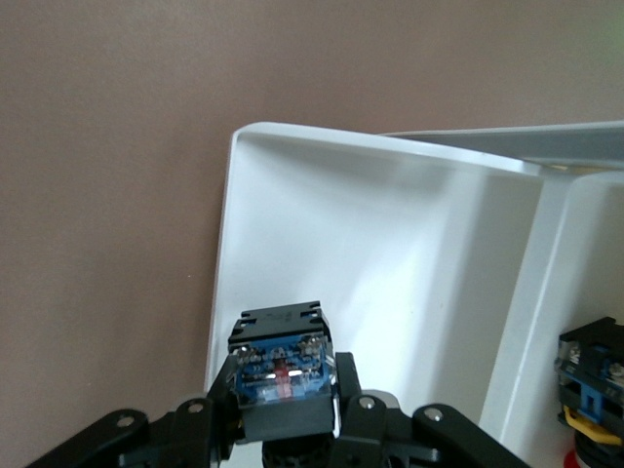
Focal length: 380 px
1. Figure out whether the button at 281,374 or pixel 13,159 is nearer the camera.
It's the button at 281,374.
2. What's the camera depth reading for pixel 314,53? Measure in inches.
About 9.7 inches.
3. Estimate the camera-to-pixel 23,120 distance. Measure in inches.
The depth is 7.9 inches.
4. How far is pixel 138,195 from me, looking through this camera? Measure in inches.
Roughly 9.0 inches from the viewpoint.
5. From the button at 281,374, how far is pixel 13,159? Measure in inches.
Close to 7.7 inches.
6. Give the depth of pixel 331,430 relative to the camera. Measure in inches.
It's 4.7 inches away.
